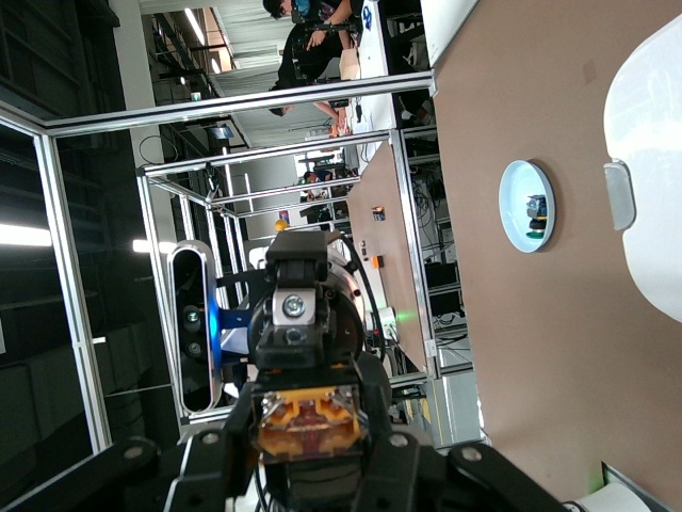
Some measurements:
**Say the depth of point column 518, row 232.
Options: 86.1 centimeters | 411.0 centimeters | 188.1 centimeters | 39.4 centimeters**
86.1 centimeters

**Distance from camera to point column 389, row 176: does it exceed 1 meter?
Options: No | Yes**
Yes

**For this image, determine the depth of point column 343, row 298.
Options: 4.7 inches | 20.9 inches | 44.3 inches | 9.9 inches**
9.9 inches

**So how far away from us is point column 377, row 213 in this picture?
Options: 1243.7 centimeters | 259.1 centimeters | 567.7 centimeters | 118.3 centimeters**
259.1 centimeters

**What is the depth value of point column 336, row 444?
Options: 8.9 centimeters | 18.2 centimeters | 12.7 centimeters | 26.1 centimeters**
12.7 centimeters

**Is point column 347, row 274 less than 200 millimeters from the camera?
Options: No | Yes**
No

